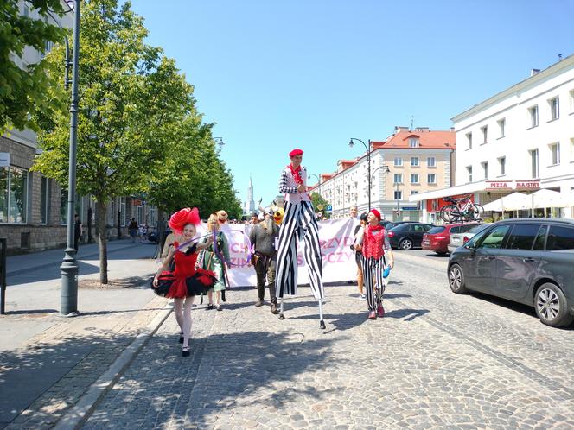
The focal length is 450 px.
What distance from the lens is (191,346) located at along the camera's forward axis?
18.4 feet

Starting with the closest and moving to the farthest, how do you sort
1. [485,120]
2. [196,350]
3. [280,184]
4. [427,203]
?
1. [196,350]
2. [280,184]
3. [485,120]
4. [427,203]

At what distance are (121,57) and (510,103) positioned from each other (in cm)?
3203

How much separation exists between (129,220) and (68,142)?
35716mm

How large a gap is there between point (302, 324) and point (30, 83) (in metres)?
4.62

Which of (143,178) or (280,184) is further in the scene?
(143,178)

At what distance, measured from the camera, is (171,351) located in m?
5.40

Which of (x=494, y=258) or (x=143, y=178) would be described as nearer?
(x=494, y=258)

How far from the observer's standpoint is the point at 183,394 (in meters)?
4.02

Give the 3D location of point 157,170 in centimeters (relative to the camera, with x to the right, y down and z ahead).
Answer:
(-321, -111, 1125)

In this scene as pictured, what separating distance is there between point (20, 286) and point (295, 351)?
810cm

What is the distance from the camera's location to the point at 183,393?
4039 millimetres

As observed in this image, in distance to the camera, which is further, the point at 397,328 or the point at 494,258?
the point at 494,258

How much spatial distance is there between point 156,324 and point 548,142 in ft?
102

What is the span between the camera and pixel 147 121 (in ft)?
35.6

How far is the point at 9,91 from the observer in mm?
3688

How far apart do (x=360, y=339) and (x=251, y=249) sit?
3.06 m

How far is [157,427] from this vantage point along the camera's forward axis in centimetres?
336

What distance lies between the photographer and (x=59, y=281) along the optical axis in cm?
1124

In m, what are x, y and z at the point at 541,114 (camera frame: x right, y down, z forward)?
(17.40, -6.88, 30.95)

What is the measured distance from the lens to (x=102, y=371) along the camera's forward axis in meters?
4.55

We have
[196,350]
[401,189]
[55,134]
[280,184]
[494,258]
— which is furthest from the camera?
[401,189]

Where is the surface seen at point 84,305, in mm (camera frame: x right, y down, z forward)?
(-3679, 1640, 8219)
